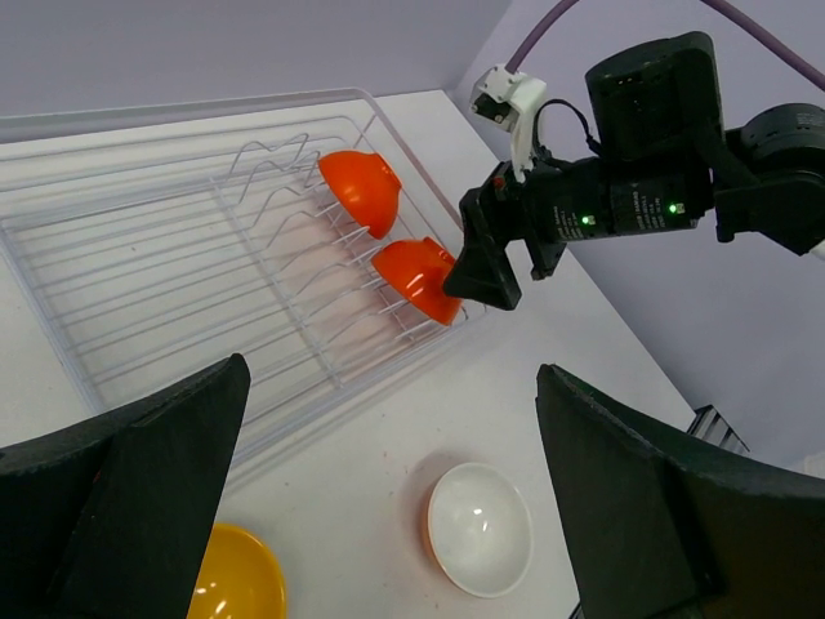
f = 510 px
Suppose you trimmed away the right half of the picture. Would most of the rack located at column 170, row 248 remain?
Yes
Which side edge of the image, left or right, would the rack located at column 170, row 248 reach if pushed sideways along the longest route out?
Right
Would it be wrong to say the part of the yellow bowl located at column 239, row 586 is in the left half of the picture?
No
